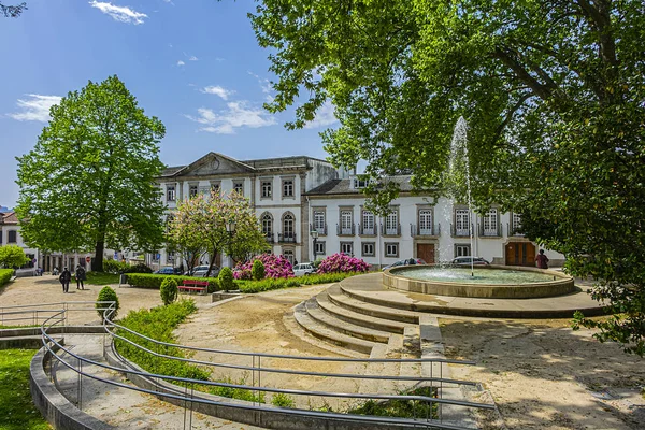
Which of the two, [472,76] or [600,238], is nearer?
[600,238]

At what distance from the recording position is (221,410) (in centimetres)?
567

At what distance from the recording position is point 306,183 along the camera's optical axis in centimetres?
3631

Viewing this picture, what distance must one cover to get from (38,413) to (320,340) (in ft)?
18.6

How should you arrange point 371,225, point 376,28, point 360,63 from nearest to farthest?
1. point 376,28
2. point 360,63
3. point 371,225

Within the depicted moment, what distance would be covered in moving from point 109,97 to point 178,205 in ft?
28.6

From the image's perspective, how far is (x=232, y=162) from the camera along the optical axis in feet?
128

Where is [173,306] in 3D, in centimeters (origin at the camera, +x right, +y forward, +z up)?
(-492, 1324, -304)

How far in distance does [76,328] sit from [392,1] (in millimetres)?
11850

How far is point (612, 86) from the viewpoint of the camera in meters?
4.65

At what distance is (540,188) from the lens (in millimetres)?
5250

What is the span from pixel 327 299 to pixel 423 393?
24.7 ft

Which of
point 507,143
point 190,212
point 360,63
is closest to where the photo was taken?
point 360,63

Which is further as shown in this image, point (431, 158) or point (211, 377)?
point (431, 158)

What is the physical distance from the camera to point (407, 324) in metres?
9.13

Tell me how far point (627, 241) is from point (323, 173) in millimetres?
34875

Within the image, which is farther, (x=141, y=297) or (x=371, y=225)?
(x=371, y=225)

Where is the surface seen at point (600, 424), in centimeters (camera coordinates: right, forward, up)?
(317, 457, -239)

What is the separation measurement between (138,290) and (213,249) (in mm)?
5323

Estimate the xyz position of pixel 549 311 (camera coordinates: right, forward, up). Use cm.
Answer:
(530, 934, -224)

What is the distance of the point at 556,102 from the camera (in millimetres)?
5617

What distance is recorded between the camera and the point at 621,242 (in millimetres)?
4348

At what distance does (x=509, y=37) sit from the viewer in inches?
435
